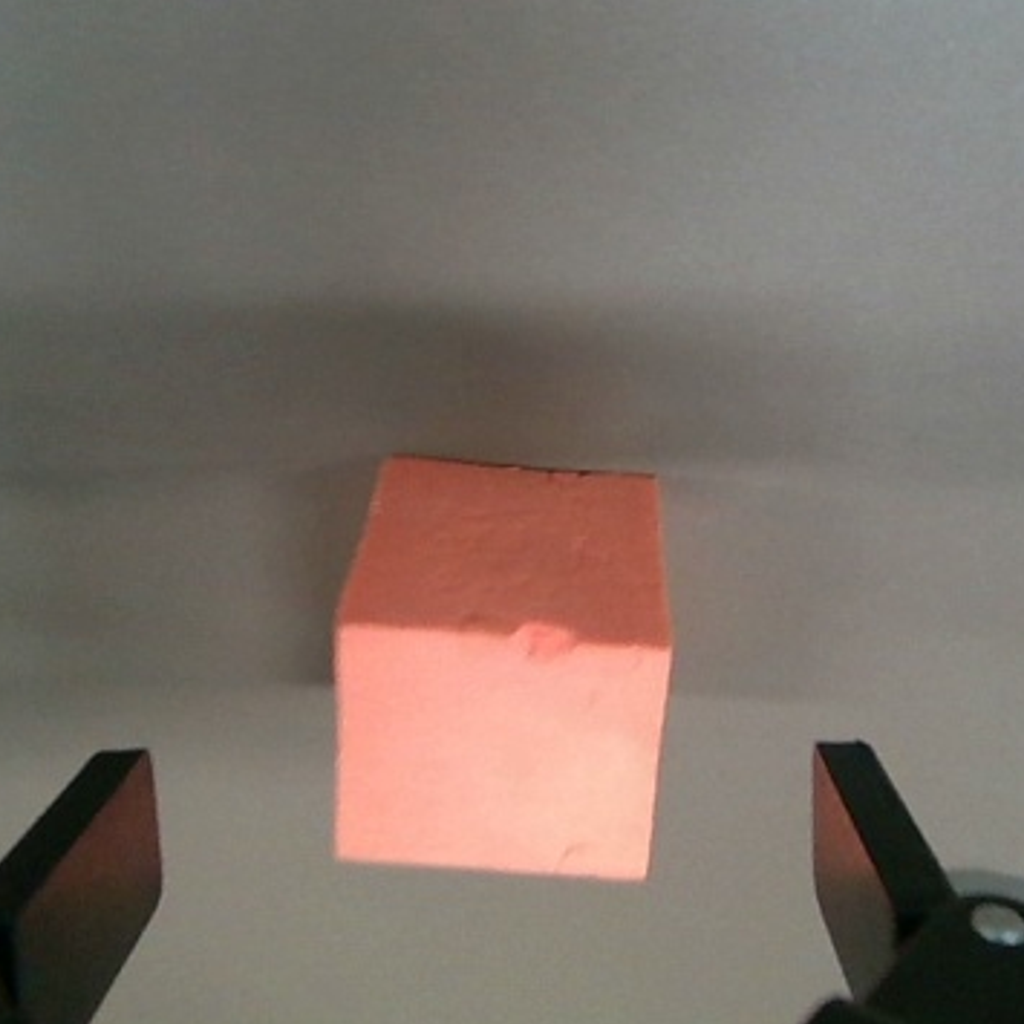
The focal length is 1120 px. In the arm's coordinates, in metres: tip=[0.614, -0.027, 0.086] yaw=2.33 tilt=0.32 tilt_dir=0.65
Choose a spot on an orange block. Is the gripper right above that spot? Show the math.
Orange block: pixel (506, 601)
Where the gripper would land: (521, 464)
Gap right in the image ≈ -0.001 m
Gap up in the image ≈ -0.006 m
Image right, in the arm's axes = (cos(yaw), sin(yaw)) = (cos(2.33), sin(2.33)) = (-0.688, 0.725)
Image up, in the arm's axes = (-sin(yaw), cos(yaw)) = (-0.725, -0.688)
Move = gap right × image right + gap up × image up = -0.001 × (-0.688, 0.725) + (-0.006) × (-0.725, -0.688) = (0.005, 0.003) m
Target = tip + move = (0.614, -0.027) + (0.005, 0.003) = (0.619, -0.024) m
Distance to move = √(0.005² + 0.003²) = 0.006 m
Lined up (within 0.02 m)? 0.006 < 0.02, so yes
